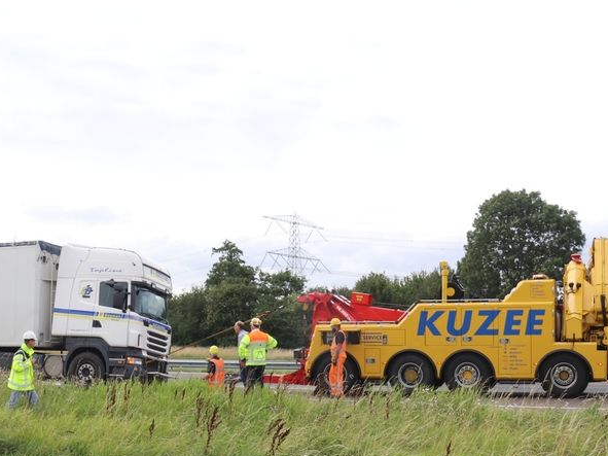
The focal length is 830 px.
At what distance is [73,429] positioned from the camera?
353 inches

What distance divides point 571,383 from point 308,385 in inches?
201

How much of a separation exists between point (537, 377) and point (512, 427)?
23.2 ft

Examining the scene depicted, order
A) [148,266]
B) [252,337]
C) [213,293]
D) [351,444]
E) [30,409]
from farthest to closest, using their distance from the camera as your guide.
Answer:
[213,293]
[148,266]
[252,337]
[30,409]
[351,444]

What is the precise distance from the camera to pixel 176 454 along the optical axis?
8040 mm

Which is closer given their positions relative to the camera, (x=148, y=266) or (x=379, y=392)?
(x=379, y=392)

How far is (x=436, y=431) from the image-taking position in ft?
29.2

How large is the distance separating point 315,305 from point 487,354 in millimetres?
3996

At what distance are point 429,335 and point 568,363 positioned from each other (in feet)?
8.42

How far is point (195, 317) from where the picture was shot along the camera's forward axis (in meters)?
48.9

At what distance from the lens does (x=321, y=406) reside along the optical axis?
997cm

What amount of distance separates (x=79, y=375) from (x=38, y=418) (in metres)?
7.97

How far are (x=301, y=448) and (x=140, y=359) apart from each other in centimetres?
991

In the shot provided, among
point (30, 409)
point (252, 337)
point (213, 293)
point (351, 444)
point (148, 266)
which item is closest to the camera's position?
point (351, 444)

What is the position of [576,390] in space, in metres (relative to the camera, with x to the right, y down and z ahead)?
(5.05, 3.05, 16.08)

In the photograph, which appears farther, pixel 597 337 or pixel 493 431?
pixel 597 337

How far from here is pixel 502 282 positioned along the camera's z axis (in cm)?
4599

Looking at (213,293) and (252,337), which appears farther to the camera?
(213,293)

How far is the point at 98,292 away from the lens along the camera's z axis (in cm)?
1774

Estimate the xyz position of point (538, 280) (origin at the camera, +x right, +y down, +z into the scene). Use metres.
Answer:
(4.52, 1.03, 16.70)

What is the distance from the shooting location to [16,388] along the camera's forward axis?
1074 centimetres

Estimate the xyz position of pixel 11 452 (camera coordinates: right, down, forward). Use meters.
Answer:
(-3.12, 2.40, 8.57)

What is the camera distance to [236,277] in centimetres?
5035
